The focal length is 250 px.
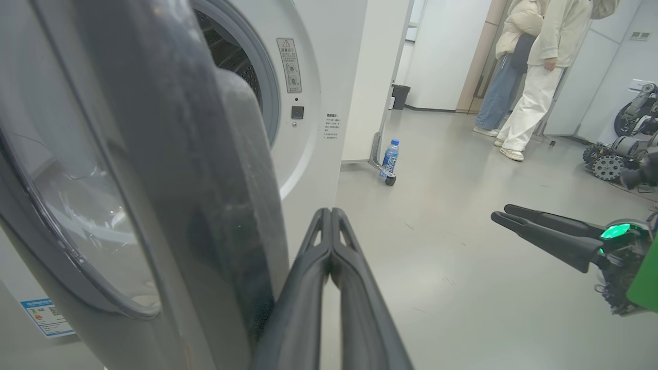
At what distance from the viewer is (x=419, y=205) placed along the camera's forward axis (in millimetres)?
1125

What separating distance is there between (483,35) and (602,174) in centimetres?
209.0

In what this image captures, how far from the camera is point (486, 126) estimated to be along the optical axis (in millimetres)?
2569

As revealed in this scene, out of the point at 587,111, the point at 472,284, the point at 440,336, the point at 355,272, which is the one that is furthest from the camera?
the point at 587,111

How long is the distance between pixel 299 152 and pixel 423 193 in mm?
942

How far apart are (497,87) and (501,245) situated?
6.791 ft

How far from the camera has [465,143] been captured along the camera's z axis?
7.098 ft

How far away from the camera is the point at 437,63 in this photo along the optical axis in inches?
123.08

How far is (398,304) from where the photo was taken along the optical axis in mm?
656

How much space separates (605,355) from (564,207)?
1.00 meters

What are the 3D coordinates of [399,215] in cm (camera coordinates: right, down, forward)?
(29.2, 15.1, 103.6)

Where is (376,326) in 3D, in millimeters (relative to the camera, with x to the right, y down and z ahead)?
(11, 33, 55)

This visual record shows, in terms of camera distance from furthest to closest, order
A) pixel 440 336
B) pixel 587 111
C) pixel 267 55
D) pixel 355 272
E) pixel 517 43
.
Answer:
pixel 587 111 > pixel 517 43 > pixel 440 336 > pixel 267 55 > pixel 355 272

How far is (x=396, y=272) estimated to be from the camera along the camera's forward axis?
75.5cm

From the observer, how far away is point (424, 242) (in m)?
0.89

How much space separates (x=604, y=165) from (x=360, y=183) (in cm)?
231.9

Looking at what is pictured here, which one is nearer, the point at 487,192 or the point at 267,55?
the point at 267,55

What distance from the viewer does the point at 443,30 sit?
2942mm

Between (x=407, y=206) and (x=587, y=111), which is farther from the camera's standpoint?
(x=587, y=111)

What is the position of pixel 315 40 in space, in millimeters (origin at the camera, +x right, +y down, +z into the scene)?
(-18, -201, 368)

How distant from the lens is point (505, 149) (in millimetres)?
2077

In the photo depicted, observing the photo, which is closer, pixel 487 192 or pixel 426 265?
pixel 426 265

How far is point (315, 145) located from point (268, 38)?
179 mm
